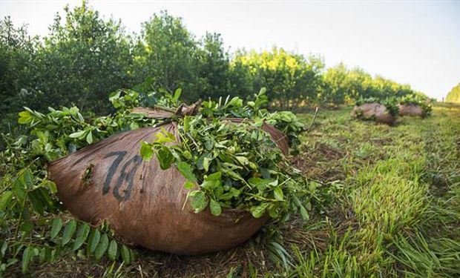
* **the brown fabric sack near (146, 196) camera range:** 1500 millimeters.
